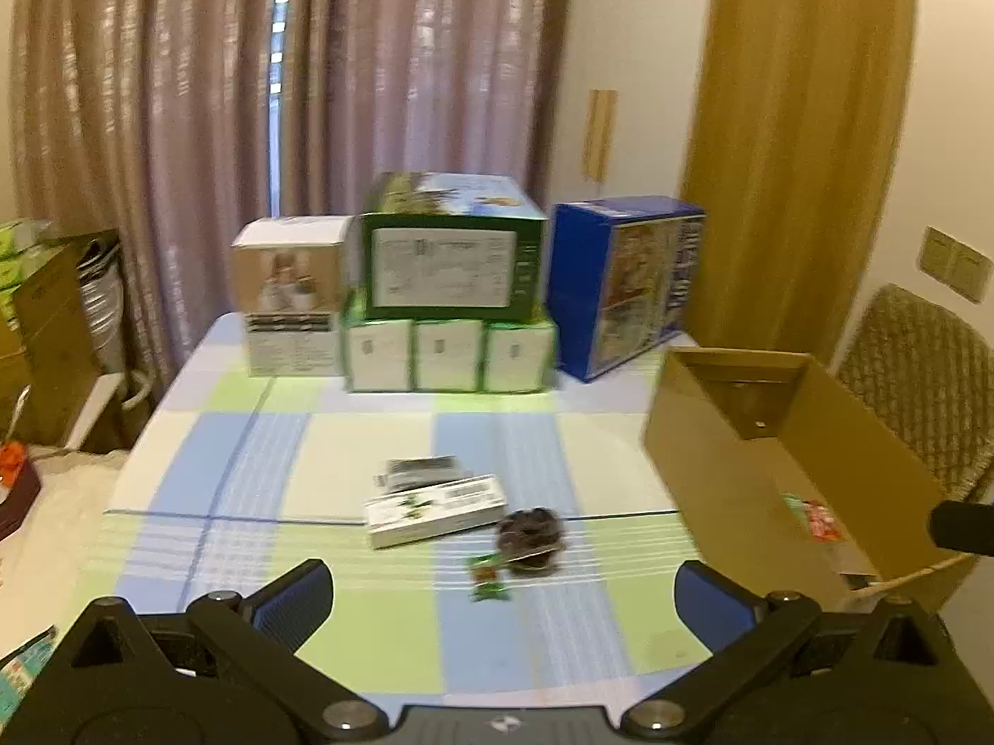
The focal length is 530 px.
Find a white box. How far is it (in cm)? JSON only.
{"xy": [446, 347], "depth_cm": 62.2}
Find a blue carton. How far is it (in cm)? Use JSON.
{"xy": [625, 255], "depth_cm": 63.0}
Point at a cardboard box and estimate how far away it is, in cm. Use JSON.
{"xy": [446, 246], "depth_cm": 55.1}
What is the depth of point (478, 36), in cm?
120.5
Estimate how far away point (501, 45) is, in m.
1.22
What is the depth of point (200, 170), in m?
1.24
